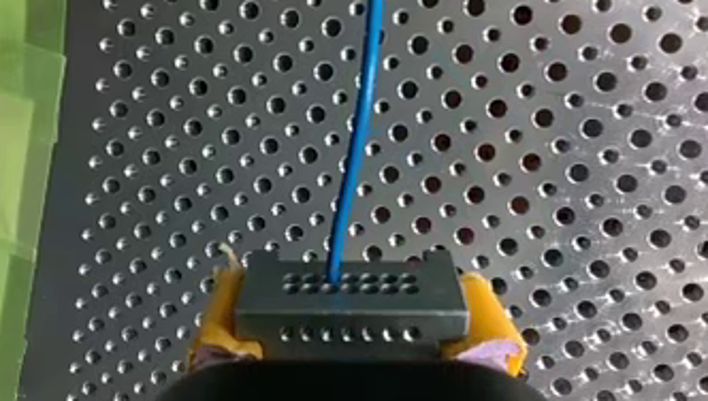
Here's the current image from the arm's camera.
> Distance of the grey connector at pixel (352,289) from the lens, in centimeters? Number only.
11.9
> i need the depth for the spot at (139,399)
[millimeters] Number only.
357
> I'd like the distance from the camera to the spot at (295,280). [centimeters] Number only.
12.3
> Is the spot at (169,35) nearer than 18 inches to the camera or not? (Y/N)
Y
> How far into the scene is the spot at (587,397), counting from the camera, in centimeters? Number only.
30.5
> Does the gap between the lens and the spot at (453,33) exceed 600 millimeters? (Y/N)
N
